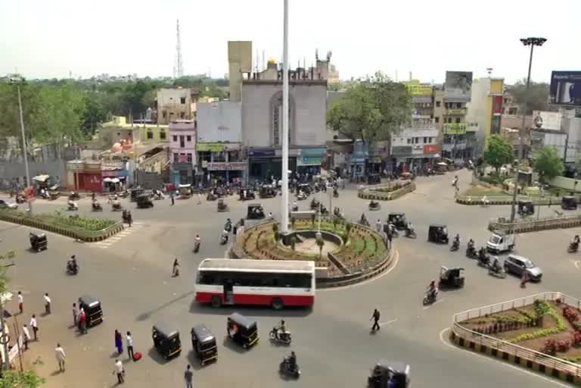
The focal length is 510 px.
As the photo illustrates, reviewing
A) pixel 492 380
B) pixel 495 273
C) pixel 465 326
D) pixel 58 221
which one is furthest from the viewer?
pixel 58 221

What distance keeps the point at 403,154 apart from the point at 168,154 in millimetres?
30664

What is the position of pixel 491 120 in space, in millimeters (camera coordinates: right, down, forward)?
(31165, -11327, 79188)

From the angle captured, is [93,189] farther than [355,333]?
Yes

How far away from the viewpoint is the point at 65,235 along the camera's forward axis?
3662cm

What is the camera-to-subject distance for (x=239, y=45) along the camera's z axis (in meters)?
62.5

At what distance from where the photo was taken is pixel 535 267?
29344 millimetres

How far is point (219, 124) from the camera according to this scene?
55938mm

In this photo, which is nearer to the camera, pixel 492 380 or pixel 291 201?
pixel 492 380

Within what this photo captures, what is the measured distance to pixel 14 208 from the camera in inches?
1686

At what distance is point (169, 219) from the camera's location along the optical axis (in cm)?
4097

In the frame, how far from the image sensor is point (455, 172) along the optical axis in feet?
222

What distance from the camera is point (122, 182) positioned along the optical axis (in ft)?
176

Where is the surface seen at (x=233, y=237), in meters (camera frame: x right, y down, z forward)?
(-3.97, 3.02, 35.44)

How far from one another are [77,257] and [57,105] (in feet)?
122

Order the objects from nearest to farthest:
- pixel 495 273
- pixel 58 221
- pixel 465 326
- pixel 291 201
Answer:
pixel 465 326, pixel 495 273, pixel 58 221, pixel 291 201

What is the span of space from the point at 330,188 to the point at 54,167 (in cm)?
3579

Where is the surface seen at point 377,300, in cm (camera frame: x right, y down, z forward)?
(433, 531, 2550)

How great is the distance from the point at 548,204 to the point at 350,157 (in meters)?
23.8

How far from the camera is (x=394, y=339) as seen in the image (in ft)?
70.2

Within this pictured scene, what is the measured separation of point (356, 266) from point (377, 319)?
667 cm

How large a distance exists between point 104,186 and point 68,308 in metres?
30.1

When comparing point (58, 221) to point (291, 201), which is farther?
point (291, 201)
